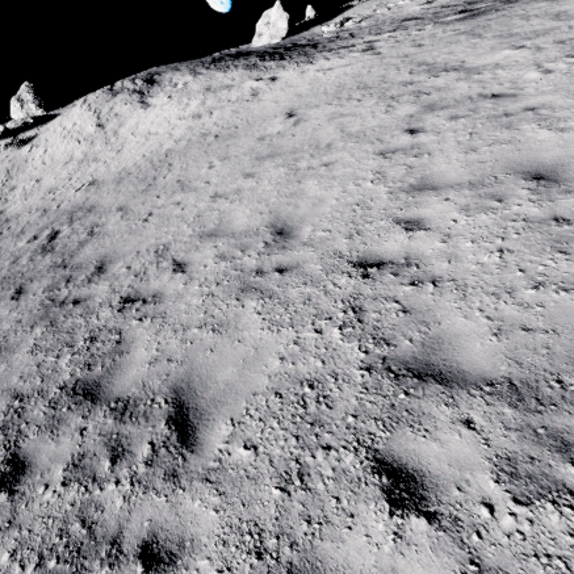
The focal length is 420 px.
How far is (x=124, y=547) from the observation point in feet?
11.0

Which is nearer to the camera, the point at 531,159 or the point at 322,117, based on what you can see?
the point at 531,159

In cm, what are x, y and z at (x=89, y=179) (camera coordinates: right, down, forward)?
(-779, -419, 1807)

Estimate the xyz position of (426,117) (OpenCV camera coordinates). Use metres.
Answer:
(3.22, -3.82, 9.86)

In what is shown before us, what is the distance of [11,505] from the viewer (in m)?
4.15

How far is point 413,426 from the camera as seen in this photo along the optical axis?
3356 millimetres

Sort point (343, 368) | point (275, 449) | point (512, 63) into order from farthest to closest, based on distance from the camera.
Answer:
point (512, 63) > point (343, 368) > point (275, 449)

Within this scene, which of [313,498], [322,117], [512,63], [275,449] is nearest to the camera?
[313,498]

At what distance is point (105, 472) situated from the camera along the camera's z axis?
413cm

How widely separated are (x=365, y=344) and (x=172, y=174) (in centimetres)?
1133

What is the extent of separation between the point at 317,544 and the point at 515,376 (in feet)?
7.04

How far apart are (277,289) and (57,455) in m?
3.28

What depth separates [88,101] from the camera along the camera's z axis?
28.4 meters

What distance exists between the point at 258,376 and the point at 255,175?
24.1 ft

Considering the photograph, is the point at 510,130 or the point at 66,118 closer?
the point at 510,130

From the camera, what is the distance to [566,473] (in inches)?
103

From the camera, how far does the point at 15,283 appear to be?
33.5ft

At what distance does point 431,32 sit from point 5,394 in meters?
19.6

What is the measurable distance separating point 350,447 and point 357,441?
81mm

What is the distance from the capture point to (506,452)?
2890 mm

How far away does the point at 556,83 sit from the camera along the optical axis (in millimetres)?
8602

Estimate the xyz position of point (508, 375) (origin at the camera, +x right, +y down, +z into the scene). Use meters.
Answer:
(1.94, 0.77, 3.46)

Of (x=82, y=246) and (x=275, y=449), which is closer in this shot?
(x=275, y=449)
